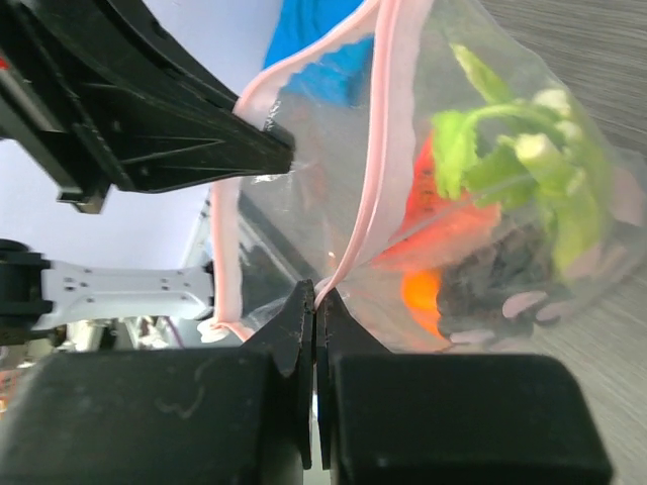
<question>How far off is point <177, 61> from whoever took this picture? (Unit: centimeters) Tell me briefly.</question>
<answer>The depth of point <177, 61> is 16.7 centimeters.</answer>
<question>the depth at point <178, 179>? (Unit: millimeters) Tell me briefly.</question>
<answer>From the viewpoint of this photo, point <178, 179> is 202 millimeters away.</answer>
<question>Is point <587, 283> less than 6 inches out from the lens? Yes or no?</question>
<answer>No.</answer>
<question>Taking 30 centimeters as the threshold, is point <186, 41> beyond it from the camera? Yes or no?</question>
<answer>Yes.</answer>
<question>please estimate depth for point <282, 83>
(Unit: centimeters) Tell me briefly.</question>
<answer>Looking through the camera, point <282, 83> is about 18.0 centimeters away.</answer>
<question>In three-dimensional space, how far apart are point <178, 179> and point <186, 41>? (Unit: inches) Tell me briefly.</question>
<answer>The distance separating point <178, 179> and point <186, 41> is roughly 21.8 inches.</answer>
